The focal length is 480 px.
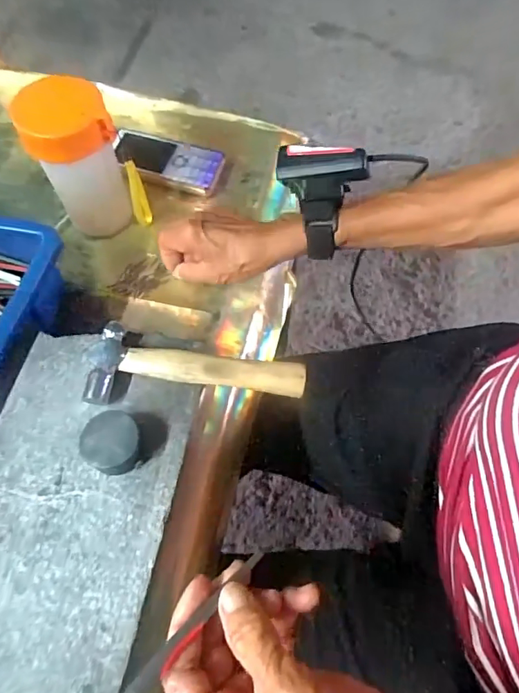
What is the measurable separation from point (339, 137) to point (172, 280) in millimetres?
1019

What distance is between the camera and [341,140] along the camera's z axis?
1.299 metres

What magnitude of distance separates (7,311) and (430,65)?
174.4 cm

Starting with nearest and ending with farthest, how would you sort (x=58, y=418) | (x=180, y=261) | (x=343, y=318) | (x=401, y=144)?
(x=58, y=418), (x=180, y=261), (x=343, y=318), (x=401, y=144)

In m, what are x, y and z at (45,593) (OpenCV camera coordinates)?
(-0.125, 0.144, 0.286)

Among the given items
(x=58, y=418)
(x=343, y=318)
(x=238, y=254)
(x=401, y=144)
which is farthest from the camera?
(x=401, y=144)

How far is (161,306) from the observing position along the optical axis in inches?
17.13

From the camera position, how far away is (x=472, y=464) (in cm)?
32.6

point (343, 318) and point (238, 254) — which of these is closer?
point (238, 254)

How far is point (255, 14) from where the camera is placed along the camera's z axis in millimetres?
1492

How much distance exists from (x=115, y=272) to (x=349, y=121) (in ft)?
3.483

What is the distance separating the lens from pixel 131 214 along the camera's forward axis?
0.464m

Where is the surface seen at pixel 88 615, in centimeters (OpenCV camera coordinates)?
(-9.9, 15.5, 28.2)

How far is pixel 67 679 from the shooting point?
0.268 meters

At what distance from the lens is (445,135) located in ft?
4.301

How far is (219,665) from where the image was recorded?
233mm

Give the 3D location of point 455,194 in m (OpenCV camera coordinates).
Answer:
(0.142, -0.110, 0.345)

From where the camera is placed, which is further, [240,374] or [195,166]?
[195,166]

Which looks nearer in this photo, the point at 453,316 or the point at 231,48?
the point at 453,316

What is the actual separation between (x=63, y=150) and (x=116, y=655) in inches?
13.57

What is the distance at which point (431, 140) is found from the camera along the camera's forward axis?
1.311 m

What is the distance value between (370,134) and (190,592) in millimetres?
1312

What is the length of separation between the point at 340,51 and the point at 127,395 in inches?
61.28
